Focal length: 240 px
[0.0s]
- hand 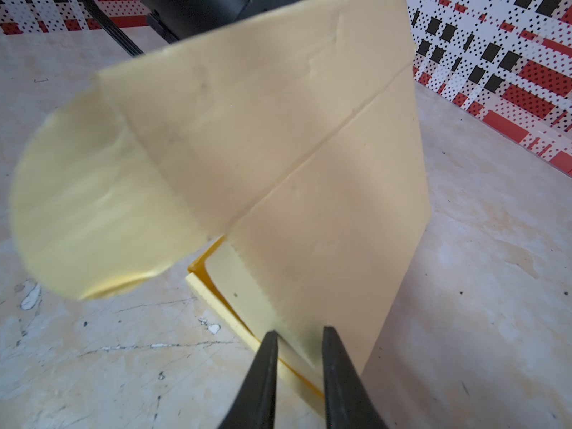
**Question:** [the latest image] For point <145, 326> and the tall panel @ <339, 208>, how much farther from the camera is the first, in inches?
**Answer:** 2.3 inches

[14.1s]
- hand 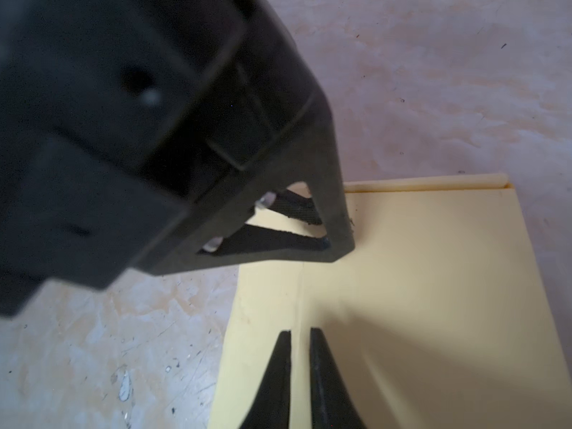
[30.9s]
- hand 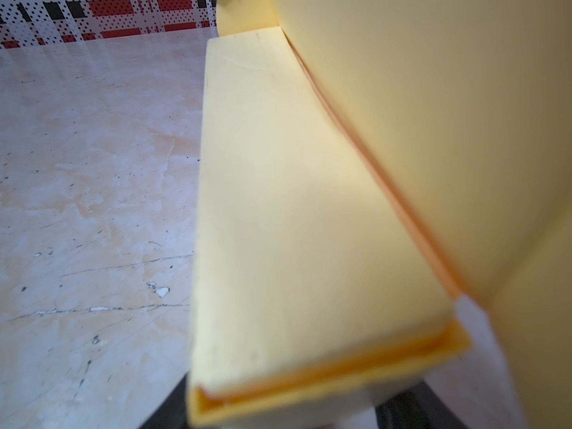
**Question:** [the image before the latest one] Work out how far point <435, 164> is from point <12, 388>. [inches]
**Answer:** 13.9 inches

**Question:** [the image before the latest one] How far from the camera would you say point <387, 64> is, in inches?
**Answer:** 8.6 inches

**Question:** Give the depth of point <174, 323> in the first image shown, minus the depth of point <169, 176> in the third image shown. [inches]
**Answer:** -1.9 inches

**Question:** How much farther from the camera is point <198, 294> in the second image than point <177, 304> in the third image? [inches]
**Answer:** 1.5 inches

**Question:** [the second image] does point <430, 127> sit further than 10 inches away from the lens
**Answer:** no

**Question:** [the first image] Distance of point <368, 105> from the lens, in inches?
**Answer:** 4.7 inches

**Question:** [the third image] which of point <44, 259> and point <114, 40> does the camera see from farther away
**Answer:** point <114, 40>

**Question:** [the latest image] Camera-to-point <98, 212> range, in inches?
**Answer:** 7.3 inches

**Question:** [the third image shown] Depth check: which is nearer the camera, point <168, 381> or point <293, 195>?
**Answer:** point <293, 195>

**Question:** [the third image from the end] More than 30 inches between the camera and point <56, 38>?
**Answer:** no

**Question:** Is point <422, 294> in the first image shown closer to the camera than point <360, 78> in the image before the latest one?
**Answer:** yes

